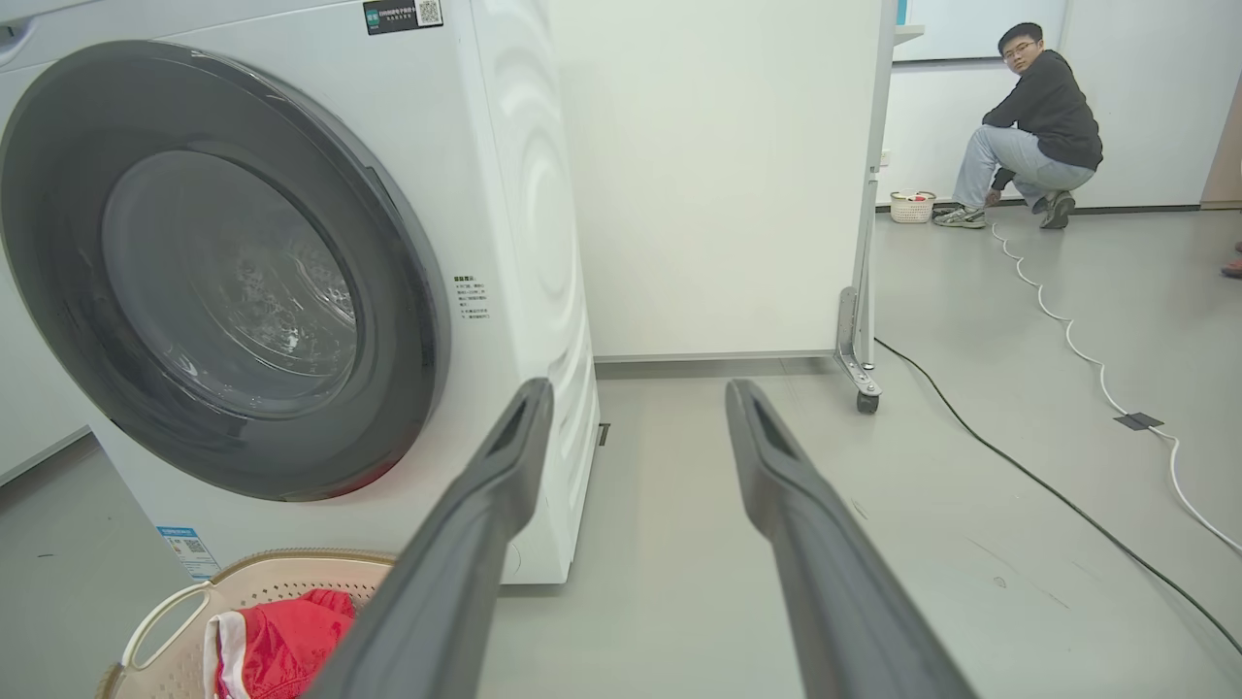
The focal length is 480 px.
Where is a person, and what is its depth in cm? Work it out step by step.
Position in the image: (1038, 117)
Edge pixels: (981, 122), (1098, 165)
Size in the image = √((1098 - 981)² + (165 - 122)²) = 125 px
True size ≈ 47.4 cm
Depth = focal length × true size / size in the image = 480 × 47.4 / 125 = 182.0 cm
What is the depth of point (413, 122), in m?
0.399
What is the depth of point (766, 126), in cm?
90.5
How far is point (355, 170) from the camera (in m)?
0.388
